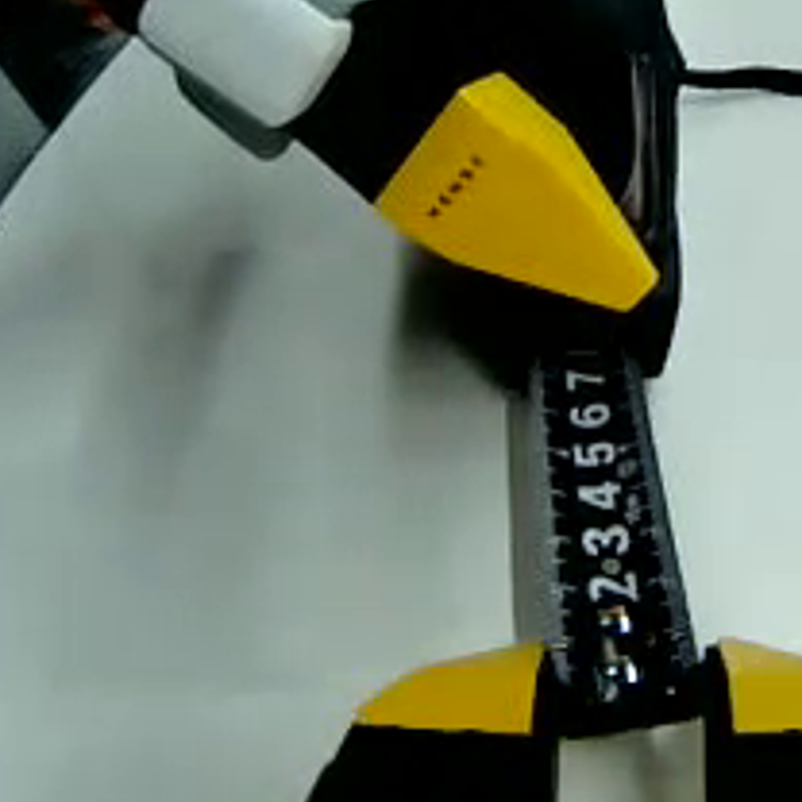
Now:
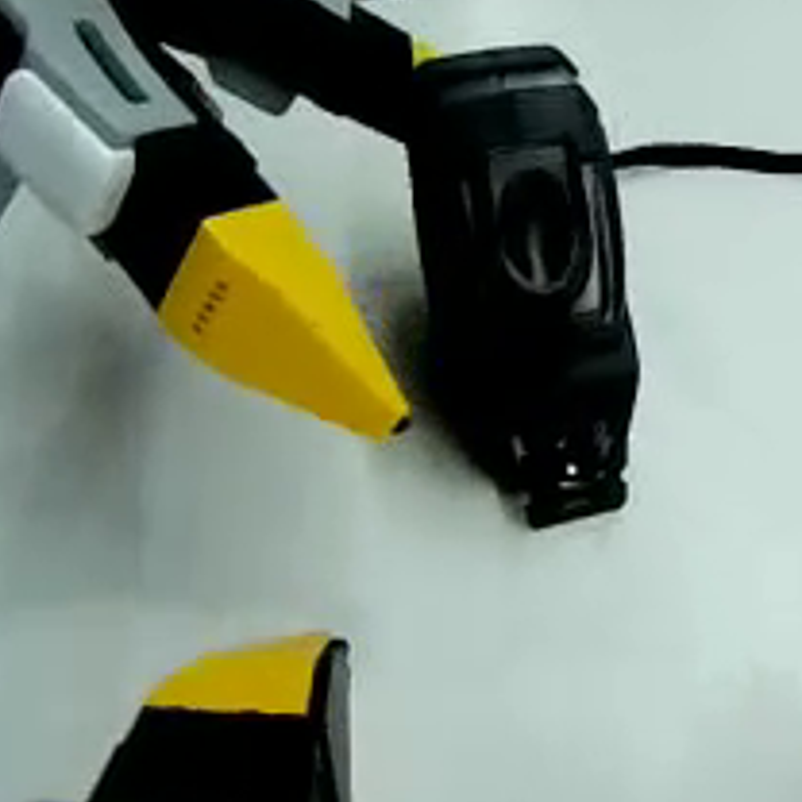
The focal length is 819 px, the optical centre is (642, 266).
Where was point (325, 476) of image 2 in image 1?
[344, 372]
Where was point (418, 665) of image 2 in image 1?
[391, 585]
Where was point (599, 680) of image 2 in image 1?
hidden
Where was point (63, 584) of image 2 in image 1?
[65, 451]
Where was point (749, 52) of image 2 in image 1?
out of view
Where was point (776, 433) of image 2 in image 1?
out of view
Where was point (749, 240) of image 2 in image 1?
out of view
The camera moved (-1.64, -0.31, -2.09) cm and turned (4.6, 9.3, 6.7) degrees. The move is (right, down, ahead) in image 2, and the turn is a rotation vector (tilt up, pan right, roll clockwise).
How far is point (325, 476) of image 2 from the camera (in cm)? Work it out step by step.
Match in image 1: (344, 372)
Lens distortion: too large to triangulate
Depth by eye ≈ 19.2 cm
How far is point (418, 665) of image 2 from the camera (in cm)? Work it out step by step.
Match in image 1: (391, 585)
Lens distortion: too large to triangulate
Depth by eye ≈ 15.2 cm
